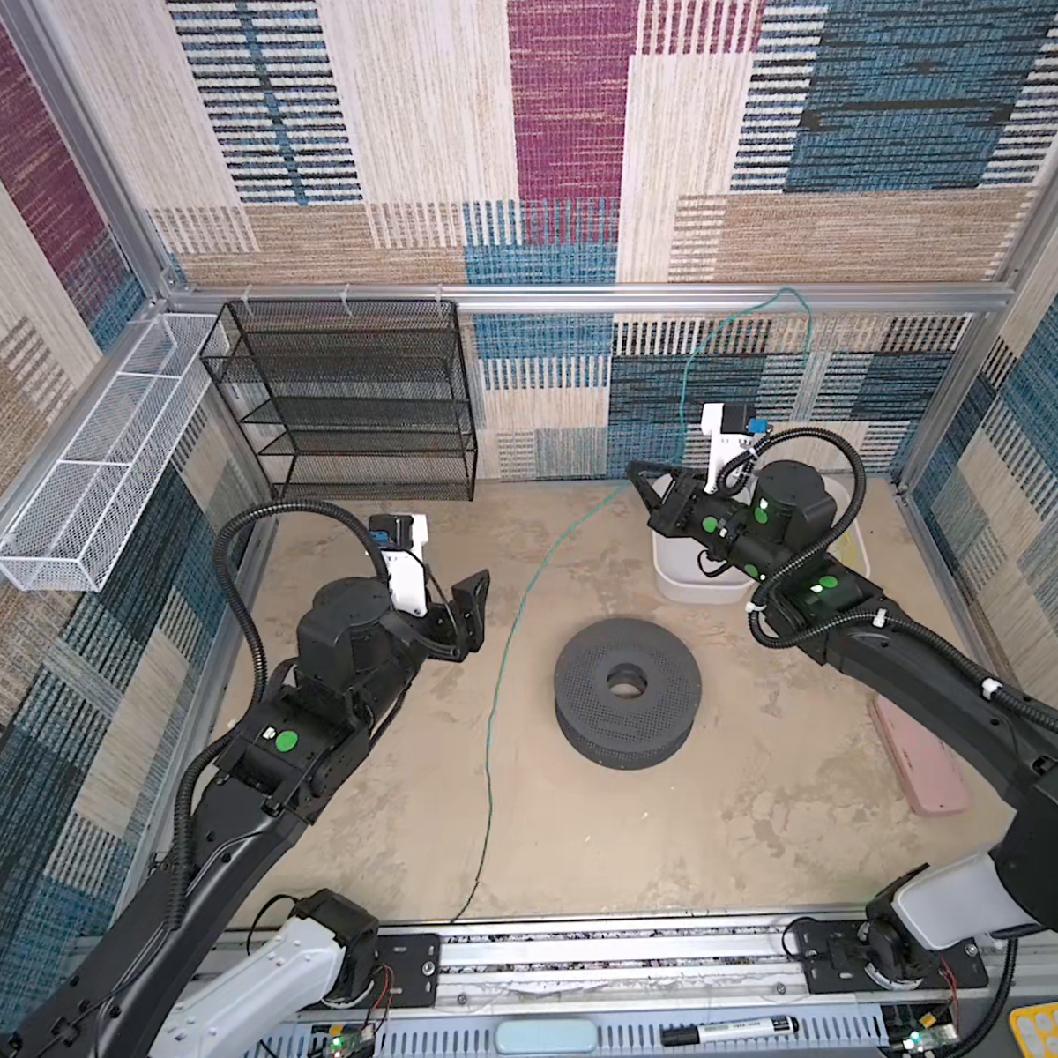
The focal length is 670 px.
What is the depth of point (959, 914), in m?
0.579
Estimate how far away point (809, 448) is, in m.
1.243
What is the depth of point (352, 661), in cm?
49.7
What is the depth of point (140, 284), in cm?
92.0
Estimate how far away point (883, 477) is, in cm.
127.3
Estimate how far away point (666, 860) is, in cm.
81.9
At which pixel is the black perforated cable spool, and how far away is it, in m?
(649, 729), 0.861 m
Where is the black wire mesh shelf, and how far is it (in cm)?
(332, 400), 112.7 cm
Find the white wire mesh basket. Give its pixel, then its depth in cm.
(56, 542), 70.2 cm
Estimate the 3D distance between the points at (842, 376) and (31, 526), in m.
1.140
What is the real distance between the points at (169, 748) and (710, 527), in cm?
81.6
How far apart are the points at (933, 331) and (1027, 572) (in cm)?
40.1
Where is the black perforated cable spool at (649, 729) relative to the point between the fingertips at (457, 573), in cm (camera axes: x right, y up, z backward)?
22.2, -20.7, -16.2
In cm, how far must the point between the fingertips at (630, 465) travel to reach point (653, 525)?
9.8
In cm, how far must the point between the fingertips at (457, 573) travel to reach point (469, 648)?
10.2
